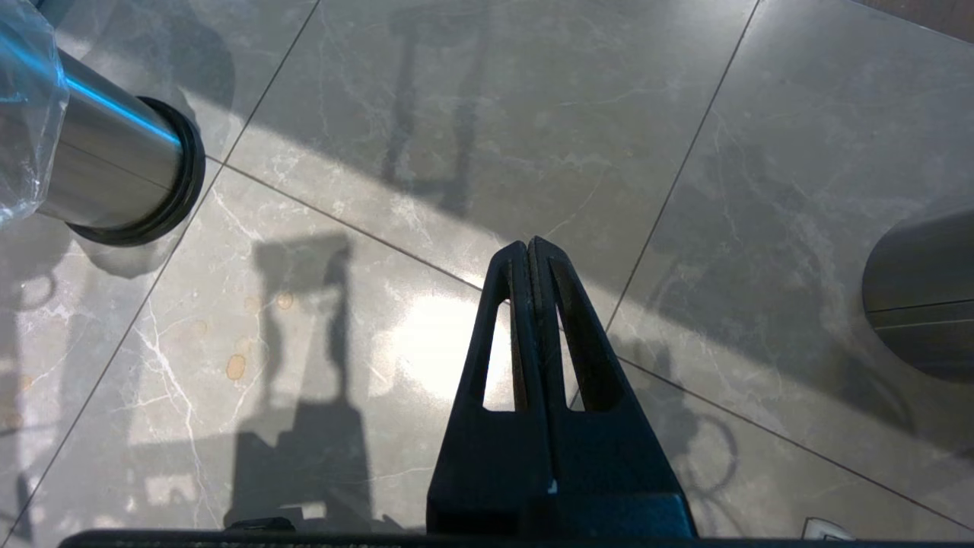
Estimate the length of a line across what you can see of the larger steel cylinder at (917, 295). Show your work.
Real size ≈ 18.2 cm
Edges: (917, 221), (917, 369)
Apparent size = 369 - 221 = 148 px
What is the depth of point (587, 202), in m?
0.66
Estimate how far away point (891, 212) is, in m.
0.63
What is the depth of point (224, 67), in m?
0.72
